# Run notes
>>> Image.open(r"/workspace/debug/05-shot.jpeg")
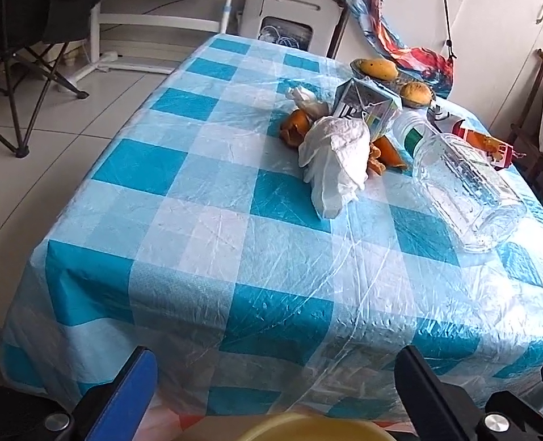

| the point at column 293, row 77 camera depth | 17 inches |
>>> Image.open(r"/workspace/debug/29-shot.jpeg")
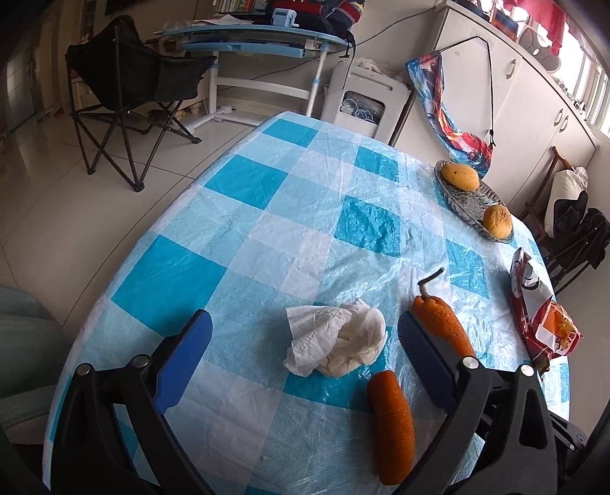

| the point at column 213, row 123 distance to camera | 45 inches |
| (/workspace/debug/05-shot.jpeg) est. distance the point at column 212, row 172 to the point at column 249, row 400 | 7 inches |
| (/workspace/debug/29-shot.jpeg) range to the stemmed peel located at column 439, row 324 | 5 inches |
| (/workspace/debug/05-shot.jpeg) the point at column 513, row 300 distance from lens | 9 inches |
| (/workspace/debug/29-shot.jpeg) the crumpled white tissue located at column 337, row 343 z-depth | 4 inches |
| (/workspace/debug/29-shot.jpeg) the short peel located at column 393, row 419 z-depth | 3 inches |
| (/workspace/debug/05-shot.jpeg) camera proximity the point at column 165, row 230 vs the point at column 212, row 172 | the point at column 165, row 230 |
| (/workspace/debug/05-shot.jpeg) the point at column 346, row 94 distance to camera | 11 inches |
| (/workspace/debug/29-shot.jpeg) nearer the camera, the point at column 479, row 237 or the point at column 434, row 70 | the point at column 479, row 237 |
